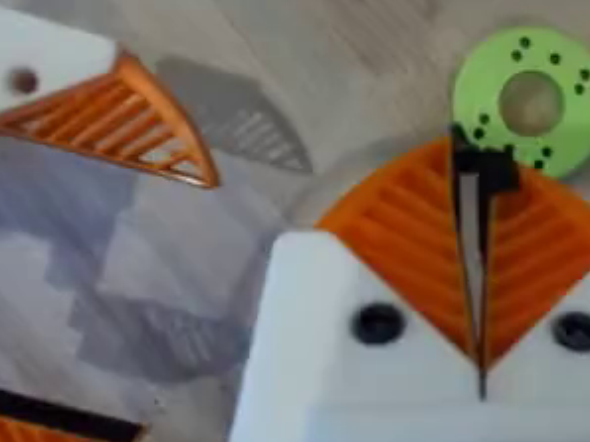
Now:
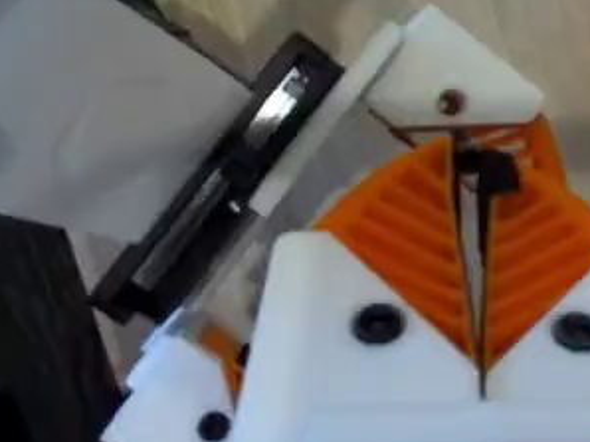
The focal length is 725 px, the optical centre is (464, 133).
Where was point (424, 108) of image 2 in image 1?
out of view
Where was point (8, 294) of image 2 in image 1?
hidden
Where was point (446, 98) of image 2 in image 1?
[8, 75]
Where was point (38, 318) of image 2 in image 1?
out of view
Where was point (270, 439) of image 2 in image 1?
on the gripper
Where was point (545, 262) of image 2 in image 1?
on the gripper
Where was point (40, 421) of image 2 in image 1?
out of view
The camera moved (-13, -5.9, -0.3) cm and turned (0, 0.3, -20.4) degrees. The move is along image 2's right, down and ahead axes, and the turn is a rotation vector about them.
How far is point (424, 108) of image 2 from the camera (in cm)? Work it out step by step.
Match in image 1: out of view, so can't triangulate
Depth ≈ 24.0 cm
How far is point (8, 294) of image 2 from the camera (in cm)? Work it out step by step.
Match in image 1: hidden, so can't triangulate
Depth ≈ 115.0 cm
